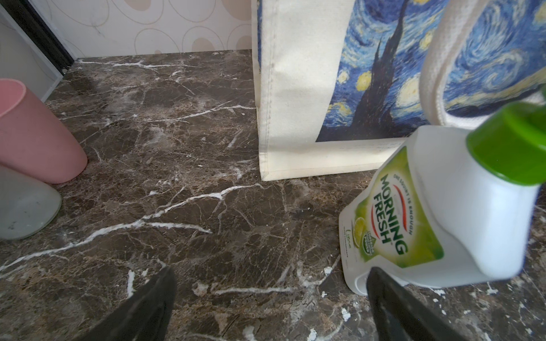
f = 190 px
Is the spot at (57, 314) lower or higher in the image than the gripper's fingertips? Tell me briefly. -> In the image, the spot at (57, 314) appears lower than the gripper's fingertips.
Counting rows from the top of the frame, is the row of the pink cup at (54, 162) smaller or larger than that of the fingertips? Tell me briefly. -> The row number is smaller for the pink cup at (54, 162).
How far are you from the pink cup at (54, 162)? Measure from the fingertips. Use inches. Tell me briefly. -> roughly 12.1 inches
